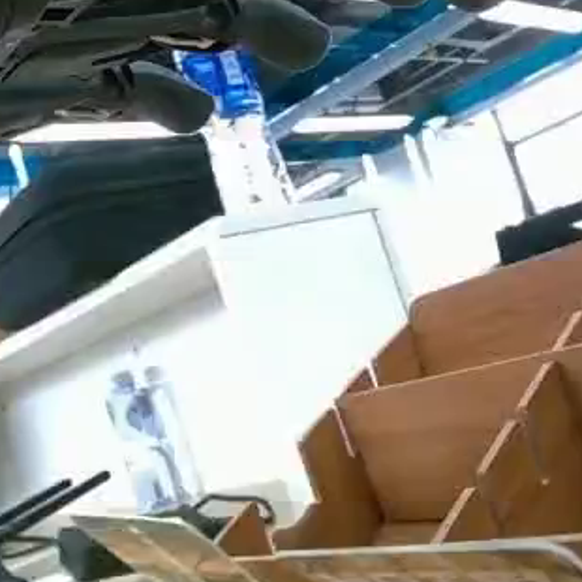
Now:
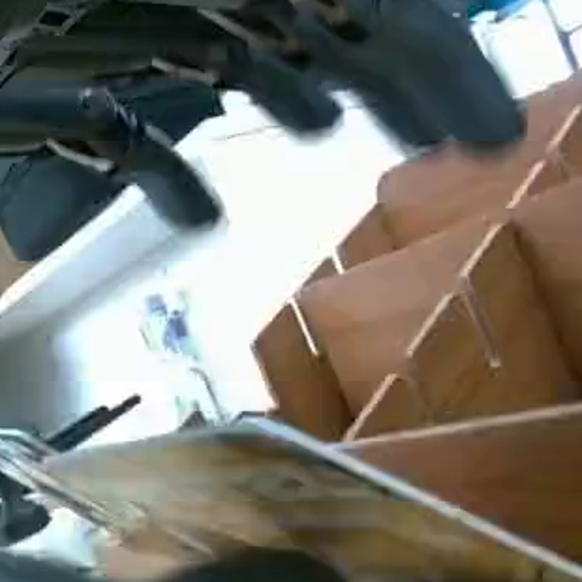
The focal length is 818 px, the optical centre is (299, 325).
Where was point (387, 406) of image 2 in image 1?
[467, 514]
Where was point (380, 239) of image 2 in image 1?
[409, 356]
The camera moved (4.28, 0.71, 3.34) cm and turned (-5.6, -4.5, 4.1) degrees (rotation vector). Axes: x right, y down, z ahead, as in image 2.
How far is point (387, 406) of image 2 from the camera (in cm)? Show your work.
Same point in image 1: (467, 514)
Lens distortion: small
Without the rotation = (467, 514) rotated by (5.6, 4.5, -4.1) degrees = (542, 420)
Parallax in x = 542 - 387 = 155 px
Pixels from centre = 542 - 299 = 243 px
Depth = (focal length * move right - pixels from centre * move ahead) / parallax = (818 * 4.28 - 243 * 3.34) / 155 = (3501.04 - 811.62) / 155 = 2689.42 / 155 = 17.4 cm
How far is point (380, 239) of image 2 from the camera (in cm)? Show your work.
Same point in image 1: (409, 356)
Lens distortion: small
Without the rotation = (409, 356) rotated by (5.6, 4.5, -4.1) degrees = (475, 265)
Parallax in x = 475 - 380 = 95 px
Pixels from centre = 475 - 299 = 176 px
Depth = (focal length * move right - pixels from centre * move ahead) / parallax = (818 * 4.28 - 176 * 3.34) / 95 = (3501.04 - 587.84) / 95 = 2913.2 / 95 = 30.7 cm
